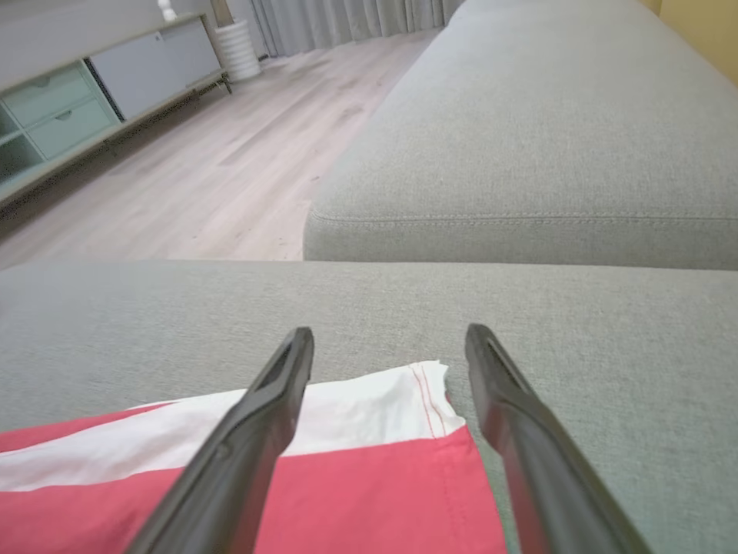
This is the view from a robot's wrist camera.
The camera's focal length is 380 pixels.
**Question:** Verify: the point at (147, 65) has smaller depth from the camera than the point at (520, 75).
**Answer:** No.

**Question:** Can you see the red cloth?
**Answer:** Yes.

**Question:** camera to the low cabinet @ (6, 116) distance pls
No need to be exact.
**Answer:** 1.63 m, roughly.

